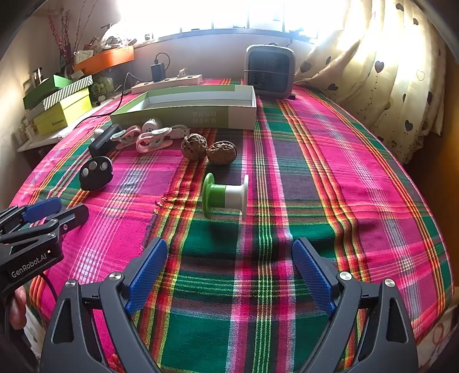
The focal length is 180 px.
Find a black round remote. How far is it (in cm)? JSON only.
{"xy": [95, 173], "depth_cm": 15.1}
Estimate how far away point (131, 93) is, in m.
0.520
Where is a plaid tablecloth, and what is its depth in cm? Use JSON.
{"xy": [330, 186], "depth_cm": 16.0}
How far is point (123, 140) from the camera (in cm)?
21.2
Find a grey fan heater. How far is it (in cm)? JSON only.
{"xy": [270, 70], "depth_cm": 31.8}
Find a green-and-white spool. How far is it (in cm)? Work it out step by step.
Position in the image: (225, 195)
Opposite edges: (201, 195), (247, 197)
Apparent span = √((247 − 201)² + (197 − 195)²) = 46 px
Physical span ≈ 3.1 cm
Distance from the camera = focal length × physical span ÷ apparent span = 180 × 3.1 ÷ 46 = 12.1 cm
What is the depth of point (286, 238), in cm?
12.3
